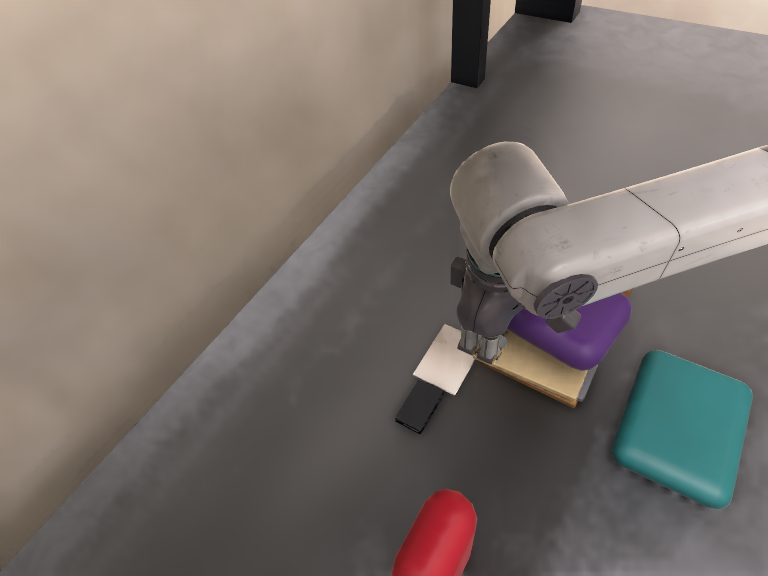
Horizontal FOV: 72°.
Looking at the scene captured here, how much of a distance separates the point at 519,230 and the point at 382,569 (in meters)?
0.379

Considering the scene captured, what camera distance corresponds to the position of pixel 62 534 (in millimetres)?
586

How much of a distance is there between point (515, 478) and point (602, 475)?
94mm

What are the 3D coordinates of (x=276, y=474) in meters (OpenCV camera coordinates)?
(-0.123, 0.214, 0.611)

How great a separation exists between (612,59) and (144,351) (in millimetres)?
1062

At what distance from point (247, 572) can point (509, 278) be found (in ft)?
1.359

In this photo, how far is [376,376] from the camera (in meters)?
0.682

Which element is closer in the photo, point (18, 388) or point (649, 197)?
point (649, 197)

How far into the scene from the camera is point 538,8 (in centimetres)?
124.6

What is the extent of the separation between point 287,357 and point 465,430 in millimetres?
251

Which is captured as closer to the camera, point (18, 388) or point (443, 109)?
point (18, 388)

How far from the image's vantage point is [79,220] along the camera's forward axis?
58.7cm

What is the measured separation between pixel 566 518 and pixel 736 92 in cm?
90.1

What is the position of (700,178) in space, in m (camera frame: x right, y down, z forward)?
(0.227, -0.079, 0.382)

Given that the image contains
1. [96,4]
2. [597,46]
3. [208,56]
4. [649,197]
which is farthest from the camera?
[597,46]

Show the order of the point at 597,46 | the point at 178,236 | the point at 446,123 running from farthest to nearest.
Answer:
the point at 597,46
the point at 446,123
the point at 178,236

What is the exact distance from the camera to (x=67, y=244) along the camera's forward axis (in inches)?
23.03

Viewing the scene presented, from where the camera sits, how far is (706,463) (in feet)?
1.800

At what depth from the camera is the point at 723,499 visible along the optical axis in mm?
531

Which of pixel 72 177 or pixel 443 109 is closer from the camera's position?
pixel 72 177

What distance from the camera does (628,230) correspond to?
1.182 ft

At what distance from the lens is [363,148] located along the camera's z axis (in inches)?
41.76

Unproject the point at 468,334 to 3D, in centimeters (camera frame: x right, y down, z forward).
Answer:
(8.6, 4.7, 54.4)
